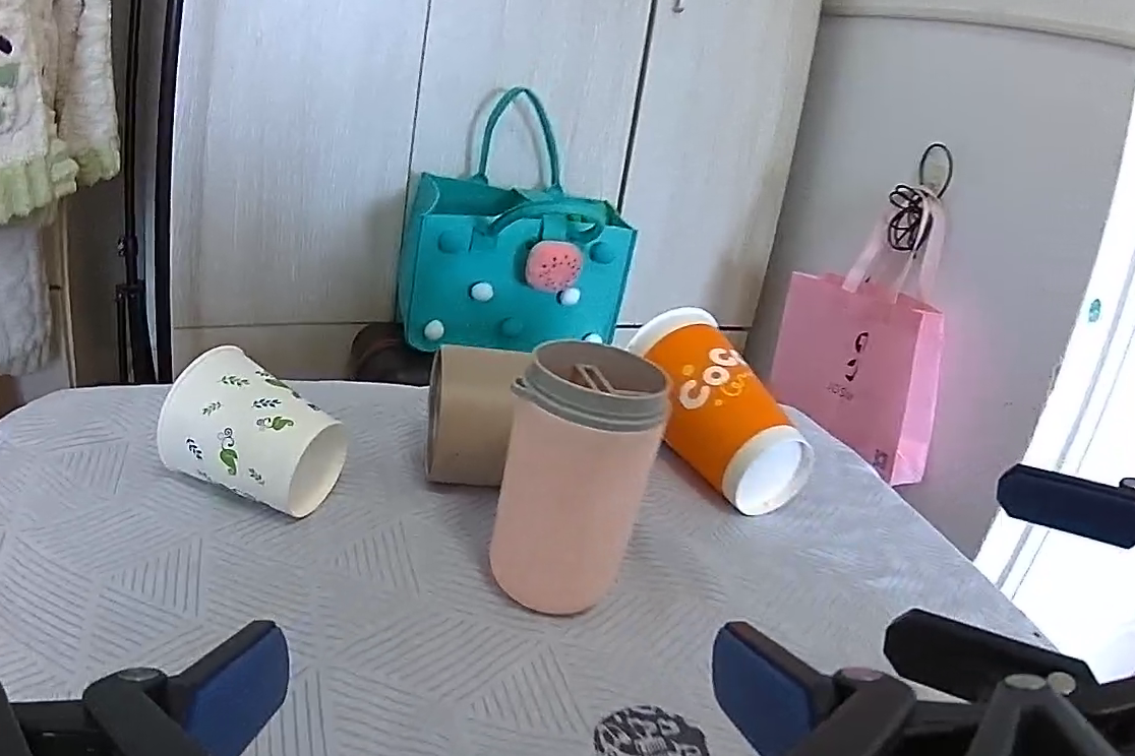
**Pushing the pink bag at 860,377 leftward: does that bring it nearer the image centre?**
yes

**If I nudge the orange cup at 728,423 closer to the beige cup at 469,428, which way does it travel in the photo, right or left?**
left

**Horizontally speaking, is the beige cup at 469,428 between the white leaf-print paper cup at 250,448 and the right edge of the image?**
yes

